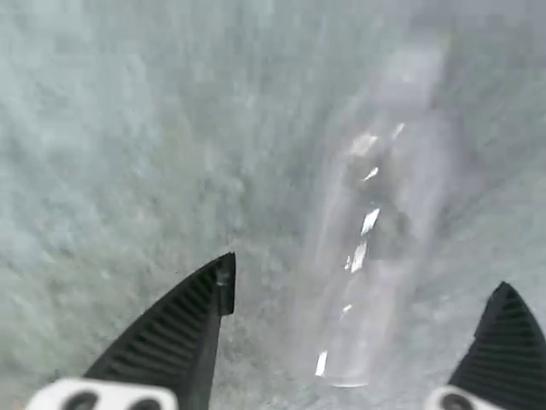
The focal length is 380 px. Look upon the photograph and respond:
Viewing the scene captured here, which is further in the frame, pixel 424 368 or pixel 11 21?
pixel 424 368

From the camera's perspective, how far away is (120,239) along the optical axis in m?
0.15

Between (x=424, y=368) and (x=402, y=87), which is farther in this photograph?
(x=424, y=368)

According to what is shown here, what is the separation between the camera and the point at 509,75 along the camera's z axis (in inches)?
4.94

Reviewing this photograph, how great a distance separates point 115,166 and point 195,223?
36 millimetres

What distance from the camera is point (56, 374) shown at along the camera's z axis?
0.18m

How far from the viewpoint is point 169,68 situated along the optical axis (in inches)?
5.00

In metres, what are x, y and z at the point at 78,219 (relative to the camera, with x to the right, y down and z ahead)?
(-0.078, 0.005, 0.150)

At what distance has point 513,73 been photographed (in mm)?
125

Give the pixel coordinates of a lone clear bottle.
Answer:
(384, 171)

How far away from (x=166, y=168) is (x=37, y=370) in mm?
123

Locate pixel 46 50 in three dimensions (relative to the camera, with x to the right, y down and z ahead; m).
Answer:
(-0.077, -0.051, 0.126)

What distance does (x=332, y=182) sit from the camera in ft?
0.47

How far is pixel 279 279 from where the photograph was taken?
6.26 inches

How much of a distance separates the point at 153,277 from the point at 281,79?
9.4 centimetres

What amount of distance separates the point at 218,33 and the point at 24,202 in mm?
98

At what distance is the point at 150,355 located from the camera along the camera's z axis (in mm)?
87

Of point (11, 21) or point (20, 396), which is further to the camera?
point (20, 396)
